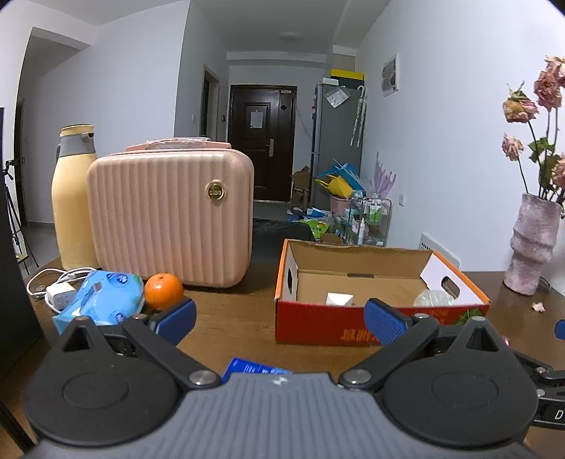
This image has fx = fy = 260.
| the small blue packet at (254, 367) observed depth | 0.8 feet |
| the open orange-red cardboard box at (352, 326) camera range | 1.0 feet |
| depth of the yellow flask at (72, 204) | 1.3 feet |
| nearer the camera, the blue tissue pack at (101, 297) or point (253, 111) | the blue tissue pack at (101, 297) |
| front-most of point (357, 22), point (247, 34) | point (357, 22) |
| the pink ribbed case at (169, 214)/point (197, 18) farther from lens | point (197, 18) |
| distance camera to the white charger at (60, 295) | 1.0 feet |
